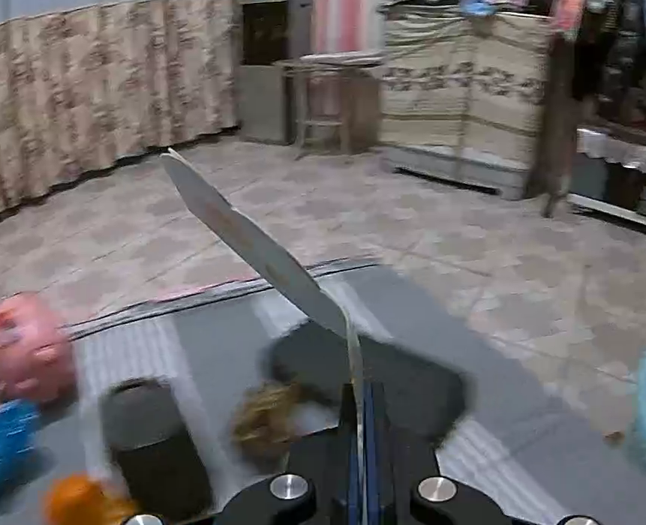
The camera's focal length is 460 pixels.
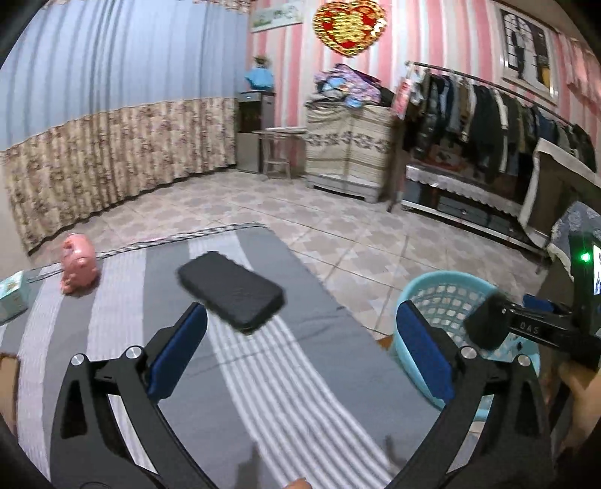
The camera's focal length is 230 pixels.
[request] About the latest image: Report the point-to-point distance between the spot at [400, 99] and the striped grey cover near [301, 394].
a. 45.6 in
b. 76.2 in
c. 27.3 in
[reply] b
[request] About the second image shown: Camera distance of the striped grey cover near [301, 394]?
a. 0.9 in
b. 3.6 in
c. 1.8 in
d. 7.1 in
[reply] d
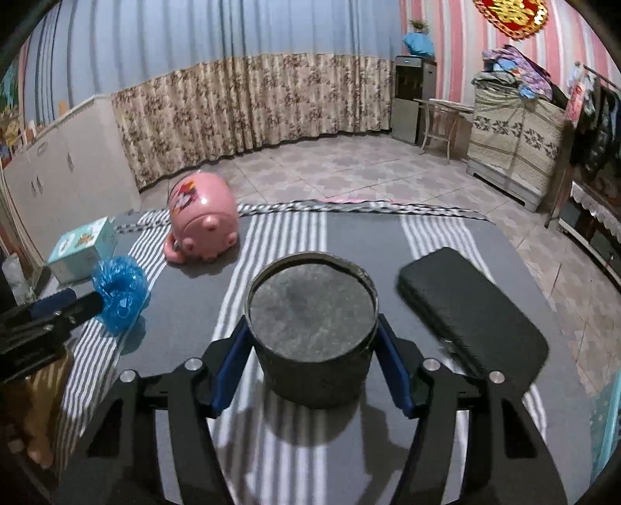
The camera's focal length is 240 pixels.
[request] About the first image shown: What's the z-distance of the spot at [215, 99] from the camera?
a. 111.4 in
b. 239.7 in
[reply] a
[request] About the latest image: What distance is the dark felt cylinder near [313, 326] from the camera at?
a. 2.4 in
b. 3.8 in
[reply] b
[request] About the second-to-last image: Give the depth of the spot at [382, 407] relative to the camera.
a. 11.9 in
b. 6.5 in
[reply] b
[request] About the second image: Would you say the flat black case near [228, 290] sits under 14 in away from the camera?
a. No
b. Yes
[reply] b
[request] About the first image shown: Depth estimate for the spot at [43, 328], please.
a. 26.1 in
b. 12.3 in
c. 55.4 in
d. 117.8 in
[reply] b
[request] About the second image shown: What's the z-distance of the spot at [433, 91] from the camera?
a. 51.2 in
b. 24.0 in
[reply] a
